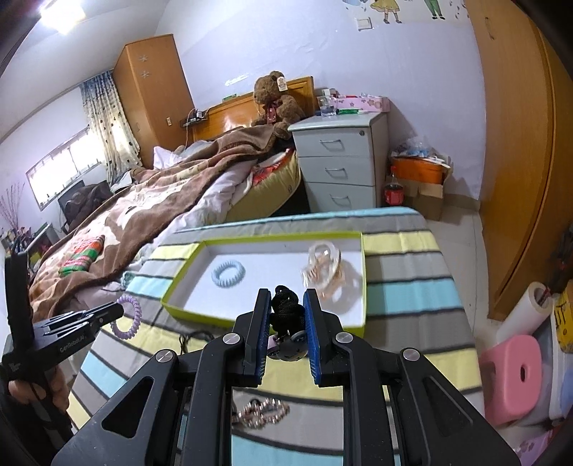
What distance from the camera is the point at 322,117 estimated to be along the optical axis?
1000 mm

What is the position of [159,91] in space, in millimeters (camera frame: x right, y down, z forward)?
(-1251, -1494, 1558)

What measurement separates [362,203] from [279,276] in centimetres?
84.0

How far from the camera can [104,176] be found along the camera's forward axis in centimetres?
189.6

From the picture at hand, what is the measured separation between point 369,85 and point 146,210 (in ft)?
4.500

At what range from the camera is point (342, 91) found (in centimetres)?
110.1

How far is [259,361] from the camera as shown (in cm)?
6.9

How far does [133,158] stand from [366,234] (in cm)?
284.3

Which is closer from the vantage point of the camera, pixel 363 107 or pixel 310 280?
pixel 310 280

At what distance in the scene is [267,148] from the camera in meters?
1.085

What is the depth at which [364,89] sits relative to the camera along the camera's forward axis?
1017 mm

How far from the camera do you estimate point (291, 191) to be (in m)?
1.095

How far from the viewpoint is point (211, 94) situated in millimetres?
1671

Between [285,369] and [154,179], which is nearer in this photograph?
[285,369]

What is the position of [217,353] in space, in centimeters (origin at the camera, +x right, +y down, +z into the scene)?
(-2.4, 4.0, 6.8)

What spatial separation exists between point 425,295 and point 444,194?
125.3 cm

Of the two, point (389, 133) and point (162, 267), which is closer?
point (162, 267)

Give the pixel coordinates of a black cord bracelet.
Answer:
(284, 309)
